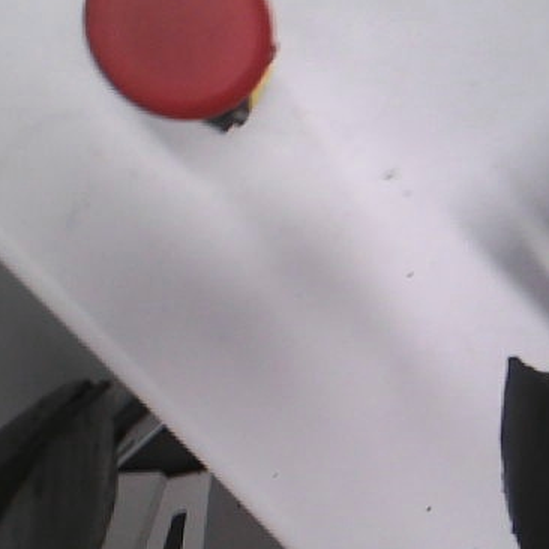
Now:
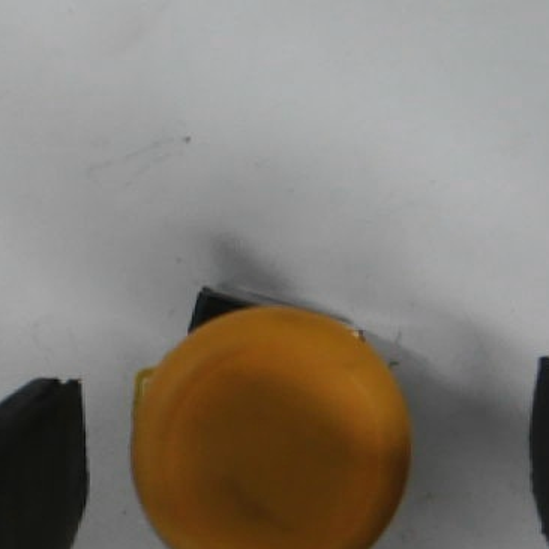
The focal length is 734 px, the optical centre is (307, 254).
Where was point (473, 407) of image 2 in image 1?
out of view
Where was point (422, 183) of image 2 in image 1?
out of view
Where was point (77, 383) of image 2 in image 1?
on the gripper
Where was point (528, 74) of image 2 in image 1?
out of view
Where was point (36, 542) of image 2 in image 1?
on the gripper
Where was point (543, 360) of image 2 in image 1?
on the gripper
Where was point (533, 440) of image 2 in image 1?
on the gripper
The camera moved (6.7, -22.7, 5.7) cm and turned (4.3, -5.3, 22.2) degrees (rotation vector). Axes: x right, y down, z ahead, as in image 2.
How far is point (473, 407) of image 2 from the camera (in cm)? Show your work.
Same point in image 1: out of view, so can't triangulate
Depth by eye ≈ 17.8 cm
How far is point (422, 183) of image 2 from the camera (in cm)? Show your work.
Same point in image 1: out of view, so can't triangulate
Depth by eye ≈ 17.7 cm
